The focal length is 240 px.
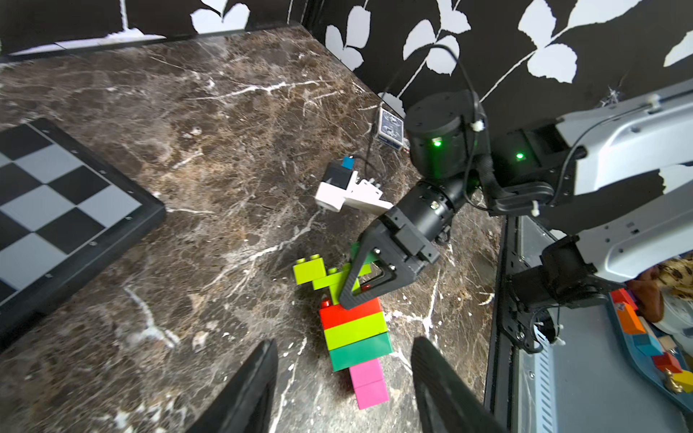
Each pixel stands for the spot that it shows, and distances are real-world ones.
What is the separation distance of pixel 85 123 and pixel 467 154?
426 mm

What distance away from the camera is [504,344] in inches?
15.77

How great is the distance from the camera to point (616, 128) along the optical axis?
211 millimetres

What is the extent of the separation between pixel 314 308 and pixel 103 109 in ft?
1.144

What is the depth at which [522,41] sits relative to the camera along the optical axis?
51.7cm

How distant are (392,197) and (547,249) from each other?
271 millimetres

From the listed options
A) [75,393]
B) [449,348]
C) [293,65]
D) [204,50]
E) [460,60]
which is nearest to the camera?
[75,393]

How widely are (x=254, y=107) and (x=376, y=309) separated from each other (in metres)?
0.362

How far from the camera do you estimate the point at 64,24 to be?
327 mm

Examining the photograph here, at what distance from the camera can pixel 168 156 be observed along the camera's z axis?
309 mm

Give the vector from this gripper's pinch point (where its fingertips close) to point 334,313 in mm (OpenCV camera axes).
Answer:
(-6, 51, 161)

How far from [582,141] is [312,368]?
0.335m

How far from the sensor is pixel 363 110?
22.59 inches

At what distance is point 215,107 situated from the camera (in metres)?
0.382

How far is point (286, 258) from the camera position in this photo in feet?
1.016

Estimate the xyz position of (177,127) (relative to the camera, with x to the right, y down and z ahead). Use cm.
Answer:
(-22.4, -10.6, 33.4)

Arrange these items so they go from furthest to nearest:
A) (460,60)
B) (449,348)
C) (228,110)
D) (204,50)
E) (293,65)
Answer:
(460,60), (293,65), (204,50), (228,110), (449,348)

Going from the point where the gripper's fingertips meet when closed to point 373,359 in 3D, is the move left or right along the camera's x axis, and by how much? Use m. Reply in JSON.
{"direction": "right", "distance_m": 0.034}

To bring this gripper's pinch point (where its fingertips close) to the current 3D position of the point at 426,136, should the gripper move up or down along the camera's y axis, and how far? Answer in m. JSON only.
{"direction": "up", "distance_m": 0.113}

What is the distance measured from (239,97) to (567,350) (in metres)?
0.743

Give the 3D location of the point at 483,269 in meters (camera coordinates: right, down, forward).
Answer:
(0.280, 0.109, 0.476)

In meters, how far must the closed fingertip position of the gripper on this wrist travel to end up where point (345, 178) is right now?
0.191

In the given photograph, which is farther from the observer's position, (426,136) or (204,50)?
(204,50)

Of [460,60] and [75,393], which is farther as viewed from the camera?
[460,60]

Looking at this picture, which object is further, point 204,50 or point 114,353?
point 204,50

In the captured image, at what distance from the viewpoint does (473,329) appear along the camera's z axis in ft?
1.275

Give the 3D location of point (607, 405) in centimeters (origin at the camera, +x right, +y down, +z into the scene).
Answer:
(47.9, 32.8, 43.4)
